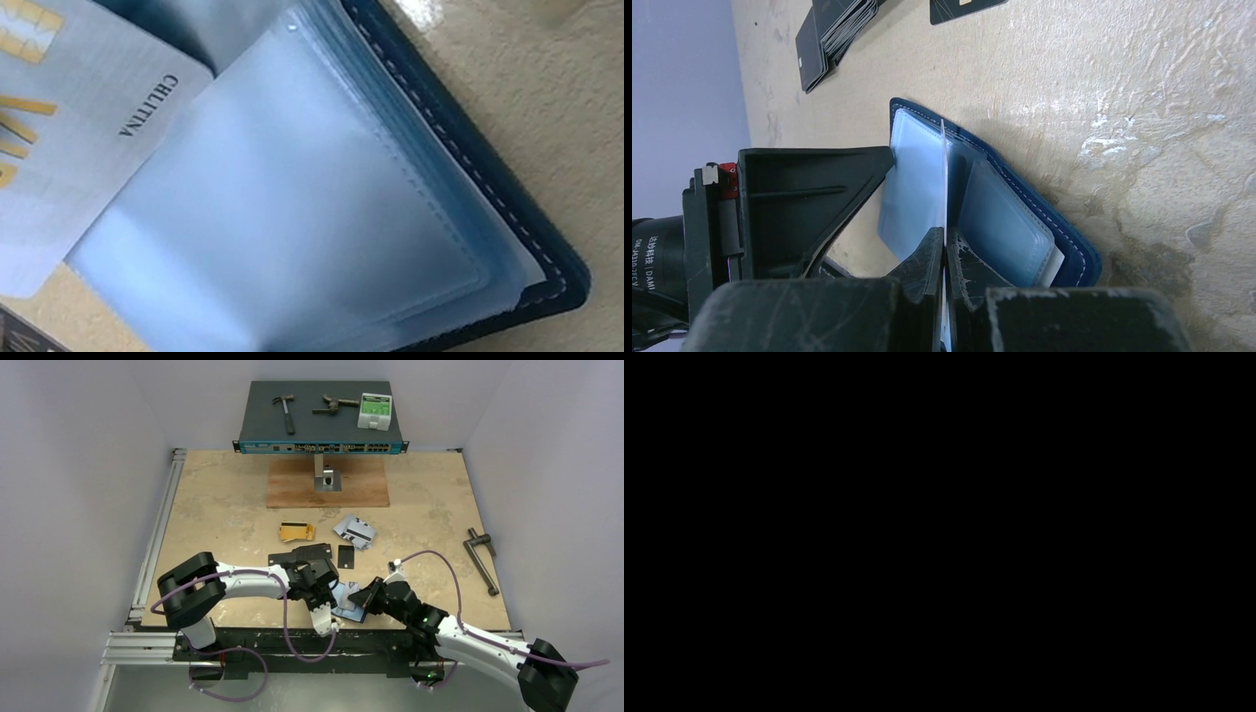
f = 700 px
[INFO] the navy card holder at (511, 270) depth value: 112mm
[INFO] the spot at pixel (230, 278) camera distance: 134mm
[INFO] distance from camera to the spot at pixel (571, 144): 100mm
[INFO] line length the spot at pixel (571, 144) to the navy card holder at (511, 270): 24mm
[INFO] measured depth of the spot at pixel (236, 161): 121mm
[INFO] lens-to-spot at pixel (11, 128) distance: 122mm
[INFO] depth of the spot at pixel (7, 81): 115mm
